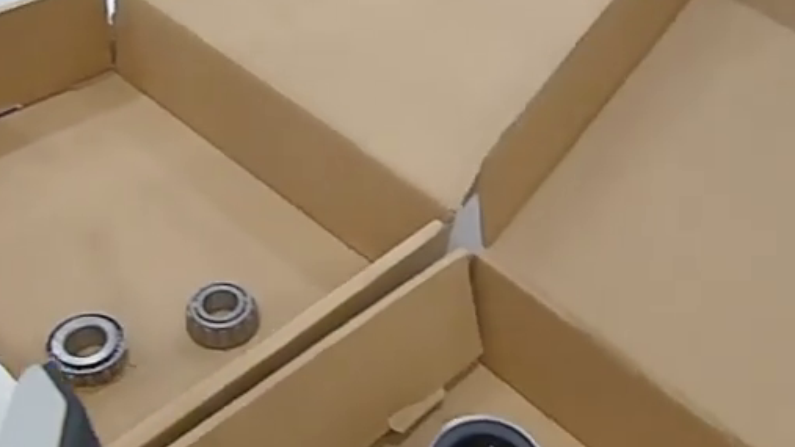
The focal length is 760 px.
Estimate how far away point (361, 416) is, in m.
0.35
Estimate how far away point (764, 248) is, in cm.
33.5
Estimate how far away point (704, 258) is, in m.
0.34
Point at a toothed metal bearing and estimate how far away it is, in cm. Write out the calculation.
Position in the image: (85, 347)
Endpoints: (47, 348), (126, 348)
Apparent size = 126 − 47 = 79 px
Actual size ≈ 3.8 cm
Distance from the camera = focal length × actual size ÷ apparent size = 760 × 3.8 ÷ 79 = 36.6 cm
